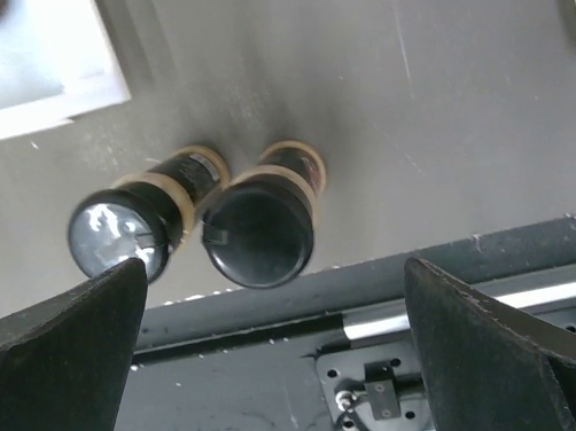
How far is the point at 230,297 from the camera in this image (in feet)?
0.98

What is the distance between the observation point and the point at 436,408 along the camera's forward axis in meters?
0.12

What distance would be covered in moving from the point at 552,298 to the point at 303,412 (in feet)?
0.56

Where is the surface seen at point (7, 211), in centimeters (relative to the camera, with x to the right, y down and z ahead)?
(-18.4, -0.3, 29.1)

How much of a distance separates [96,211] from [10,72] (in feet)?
0.51

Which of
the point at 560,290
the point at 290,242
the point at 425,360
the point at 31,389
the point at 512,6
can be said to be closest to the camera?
the point at 31,389

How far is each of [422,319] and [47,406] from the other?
96 millimetres

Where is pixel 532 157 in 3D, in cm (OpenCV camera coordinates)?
(13.1, -3.1, 23.9)

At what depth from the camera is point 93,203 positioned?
16.3 centimetres

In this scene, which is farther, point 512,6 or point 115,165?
point 115,165

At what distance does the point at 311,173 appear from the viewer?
221mm

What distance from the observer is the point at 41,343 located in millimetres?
83

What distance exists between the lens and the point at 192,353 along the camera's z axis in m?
0.31

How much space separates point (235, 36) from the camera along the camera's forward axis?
0.780 feet

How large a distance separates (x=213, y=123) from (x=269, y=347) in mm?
149

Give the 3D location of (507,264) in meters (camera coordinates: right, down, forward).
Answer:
(0.133, 0.029, 0.271)

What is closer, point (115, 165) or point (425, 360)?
point (425, 360)

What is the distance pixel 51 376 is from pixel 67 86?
0.541 ft

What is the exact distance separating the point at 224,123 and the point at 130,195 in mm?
102

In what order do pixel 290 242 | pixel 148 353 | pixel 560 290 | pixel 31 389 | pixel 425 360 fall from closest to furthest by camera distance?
pixel 31 389, pixel 425 360, pixel 290 242, pixel 560 290, pixel 148 353

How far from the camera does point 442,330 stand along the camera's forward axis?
0.12 metres

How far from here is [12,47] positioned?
253 mm

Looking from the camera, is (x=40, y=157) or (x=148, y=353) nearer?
(x=40, y=157)
